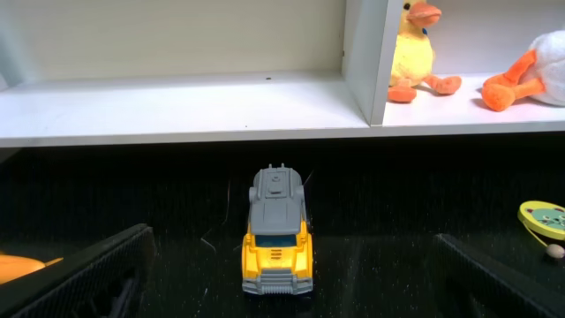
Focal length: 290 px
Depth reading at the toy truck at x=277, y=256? 22.0 centimetres
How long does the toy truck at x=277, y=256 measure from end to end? 10.7 centimetres
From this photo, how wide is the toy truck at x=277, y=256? 4.9 centimetres
